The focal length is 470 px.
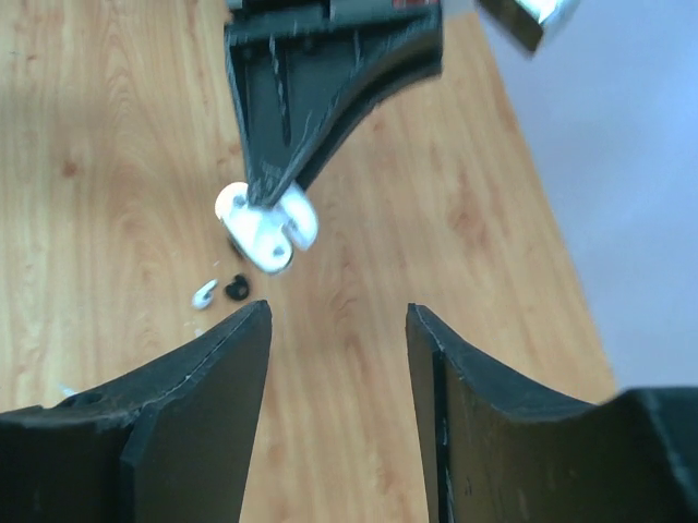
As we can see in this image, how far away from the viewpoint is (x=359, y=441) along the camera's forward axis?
1.482ft

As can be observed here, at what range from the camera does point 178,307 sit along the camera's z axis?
43.7cm

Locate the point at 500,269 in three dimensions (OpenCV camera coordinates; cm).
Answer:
(19.1, 1.0, 58.7)

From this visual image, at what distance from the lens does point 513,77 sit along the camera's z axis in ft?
2.295

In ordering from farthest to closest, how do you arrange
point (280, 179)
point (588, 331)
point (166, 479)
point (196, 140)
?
point (588, 331) → point (196, 140) → point (280, 179) → point (166, 479)

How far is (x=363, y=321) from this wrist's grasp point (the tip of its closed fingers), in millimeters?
352

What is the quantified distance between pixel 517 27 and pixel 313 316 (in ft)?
1.087

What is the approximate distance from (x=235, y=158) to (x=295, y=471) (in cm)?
32.4

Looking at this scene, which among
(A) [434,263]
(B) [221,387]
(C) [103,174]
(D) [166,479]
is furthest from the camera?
(A) [434,263]

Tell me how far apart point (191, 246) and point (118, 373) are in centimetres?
13.2

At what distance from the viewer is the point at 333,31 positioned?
20.4 cm

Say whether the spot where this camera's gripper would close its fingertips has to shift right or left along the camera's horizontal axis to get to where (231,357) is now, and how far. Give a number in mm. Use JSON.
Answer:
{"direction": "left", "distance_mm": 22}

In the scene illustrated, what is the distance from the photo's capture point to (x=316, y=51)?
0.701 feet

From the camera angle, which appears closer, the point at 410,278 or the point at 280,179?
the point at 280,179

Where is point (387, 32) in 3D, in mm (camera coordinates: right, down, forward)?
(17, -100, 203)

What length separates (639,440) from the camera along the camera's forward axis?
33 mm

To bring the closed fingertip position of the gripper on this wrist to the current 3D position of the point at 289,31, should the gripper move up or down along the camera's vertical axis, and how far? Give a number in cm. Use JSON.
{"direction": "up", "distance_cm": 11.9}

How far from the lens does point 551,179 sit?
0.656m

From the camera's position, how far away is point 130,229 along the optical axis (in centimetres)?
44.6

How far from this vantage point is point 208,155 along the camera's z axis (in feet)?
1.647

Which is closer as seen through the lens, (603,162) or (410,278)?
(410,278)

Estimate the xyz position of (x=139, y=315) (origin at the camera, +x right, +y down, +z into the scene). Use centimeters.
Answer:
(-18.8, 4.8, 42.3)

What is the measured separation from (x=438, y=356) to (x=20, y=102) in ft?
1.697

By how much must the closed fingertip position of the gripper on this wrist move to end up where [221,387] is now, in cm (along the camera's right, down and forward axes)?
(-2.2, 0.8, -5.6)

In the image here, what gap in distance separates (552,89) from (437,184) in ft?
0.724

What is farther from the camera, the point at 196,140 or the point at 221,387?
the point at 196,140

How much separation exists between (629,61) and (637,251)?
223 mm
